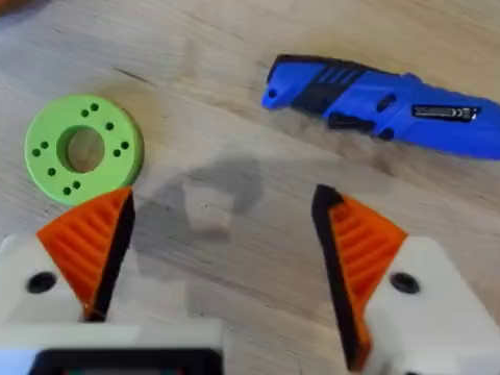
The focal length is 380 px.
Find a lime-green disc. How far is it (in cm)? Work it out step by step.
Location: (75, 115)
Edges: (27, 166), (136, 125)
Apparent size = sqrt((136 - 27)^2 + (166 - 125)^2) = 116 px
Real size: about 9.0 cm
Depth = focal length * real size / apparent size = 380 * 9.0 / 116 = 29.5 cm
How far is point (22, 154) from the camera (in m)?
0.32
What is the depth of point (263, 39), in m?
0.32
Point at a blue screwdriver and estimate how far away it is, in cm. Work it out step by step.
Location: (380, 103)
Edges: (399, 139), (412, 75)
Apparent size = sqrt((412 - 399)^2 + (139 - 75)^2) = 65 px
Real size: about 4.9 cm
Depth = focal length * real size / apparent size = 380 * 4.9 / 65 = 28.6 cm
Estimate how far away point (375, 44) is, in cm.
32.1
